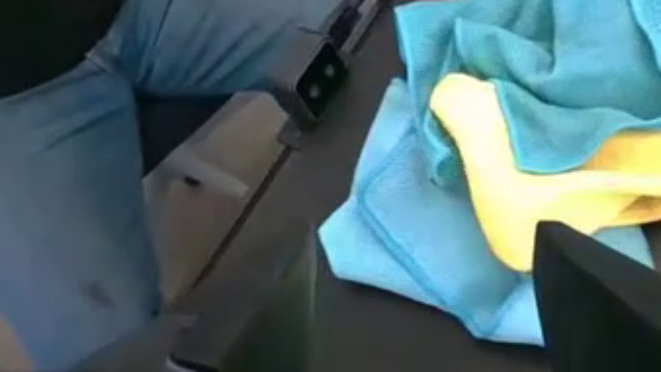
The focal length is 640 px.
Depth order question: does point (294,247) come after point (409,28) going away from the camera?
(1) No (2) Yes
(1) No
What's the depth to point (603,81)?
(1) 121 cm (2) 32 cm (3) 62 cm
(2) 32 cm
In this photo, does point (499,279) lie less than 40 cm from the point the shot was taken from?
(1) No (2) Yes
(2) Yes
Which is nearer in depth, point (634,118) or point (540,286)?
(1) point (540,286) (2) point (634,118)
(1) point (540,286)
